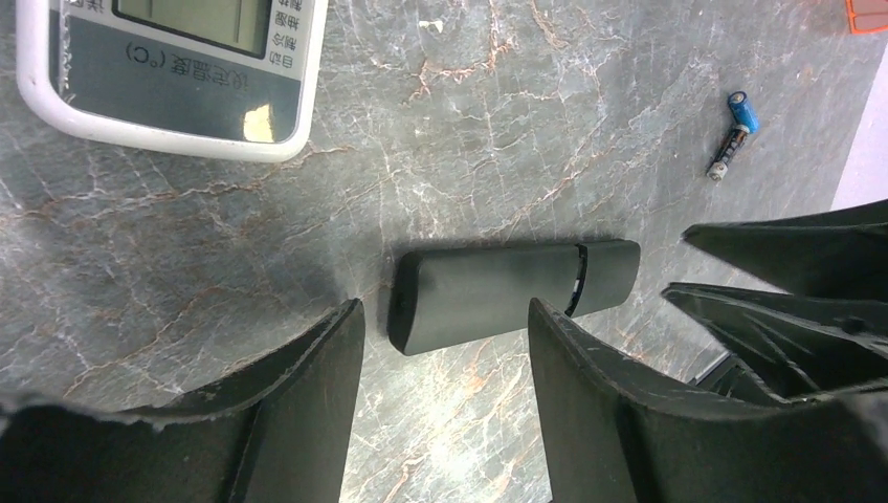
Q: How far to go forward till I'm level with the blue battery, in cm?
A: approx. 17.8 cm
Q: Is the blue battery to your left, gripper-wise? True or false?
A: false
